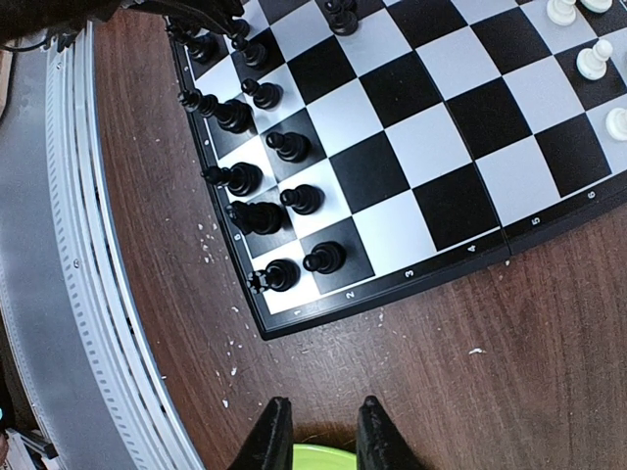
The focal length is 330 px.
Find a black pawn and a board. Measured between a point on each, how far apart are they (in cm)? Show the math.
Black pawn: pixel (327, 257), depth ~ 16.0 cm
Board: pixel (452, 119), depth ~ 14.0 cm
Gap across the image ~ 8.6 cm
Depth gap = 16.0 - 14.0 = 2.0 cm
Straight-line distance = sqrt(gap across the image**2 + depth gap**2) = sqrt(8.6**2 + 2.0**2) = 8.8 cm
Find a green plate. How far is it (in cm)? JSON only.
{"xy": [310, 457], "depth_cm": 18.9}
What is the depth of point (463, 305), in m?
0.158
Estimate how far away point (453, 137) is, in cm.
14.1
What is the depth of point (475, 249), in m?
0.140
